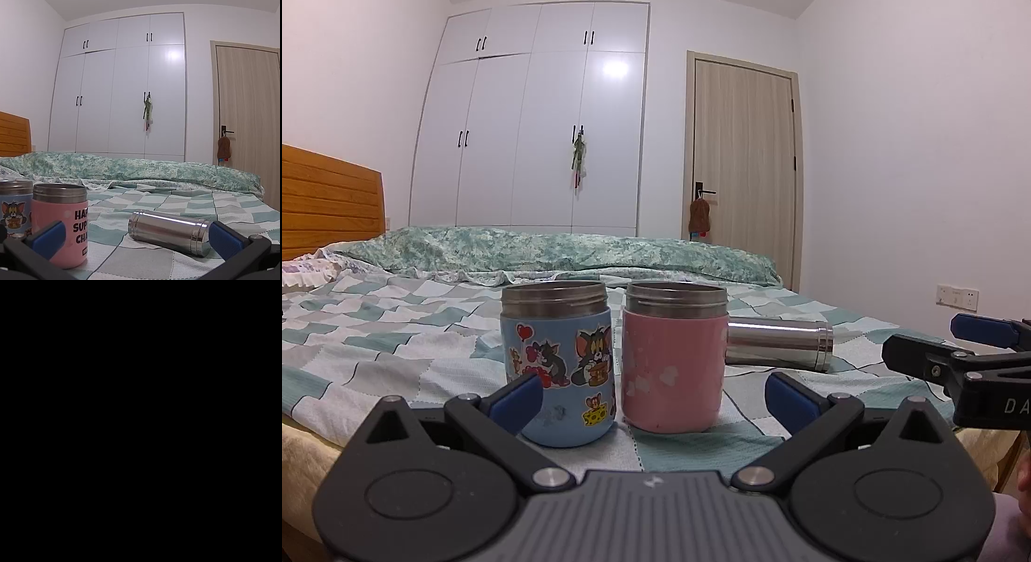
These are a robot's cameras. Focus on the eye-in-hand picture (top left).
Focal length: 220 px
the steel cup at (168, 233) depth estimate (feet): 1.1
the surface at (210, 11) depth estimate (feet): 8.2
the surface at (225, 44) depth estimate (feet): 7.8
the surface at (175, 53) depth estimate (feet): 8.2
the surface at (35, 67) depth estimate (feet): 8.0
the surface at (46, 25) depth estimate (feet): 8.4
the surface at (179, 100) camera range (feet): 7.9
